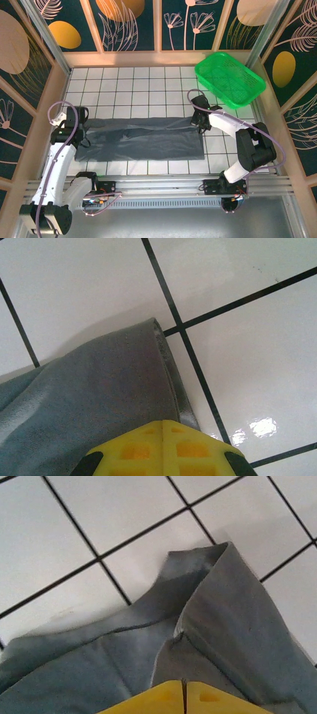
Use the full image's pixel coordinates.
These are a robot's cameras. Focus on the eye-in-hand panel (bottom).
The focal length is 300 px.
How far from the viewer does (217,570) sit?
0.864 ft

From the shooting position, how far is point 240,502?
0.976 ft

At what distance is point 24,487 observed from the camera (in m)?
0.261

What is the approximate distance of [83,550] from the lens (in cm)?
26.0

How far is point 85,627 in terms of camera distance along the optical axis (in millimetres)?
244

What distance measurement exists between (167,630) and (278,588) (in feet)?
0.405

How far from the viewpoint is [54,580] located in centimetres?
25.2

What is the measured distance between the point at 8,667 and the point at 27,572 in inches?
3.00

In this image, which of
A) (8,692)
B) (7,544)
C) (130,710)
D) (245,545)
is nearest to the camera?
(130,710)

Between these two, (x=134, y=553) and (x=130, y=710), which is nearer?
(x=130, y=710)

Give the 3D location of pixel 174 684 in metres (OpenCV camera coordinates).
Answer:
(0.005, 0.026, 0.089)

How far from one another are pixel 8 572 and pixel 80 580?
0.185ft

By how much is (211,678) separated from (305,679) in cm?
9.7

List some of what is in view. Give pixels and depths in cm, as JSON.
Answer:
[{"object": "t-shirt", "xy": [232, 610], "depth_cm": 26.1}]

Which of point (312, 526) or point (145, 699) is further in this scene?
point (312, 526)

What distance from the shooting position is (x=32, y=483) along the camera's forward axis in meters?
0.263

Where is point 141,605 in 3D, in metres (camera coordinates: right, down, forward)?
(-0.014, 0.009, 0.255)

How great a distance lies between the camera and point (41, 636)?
9.34 inches
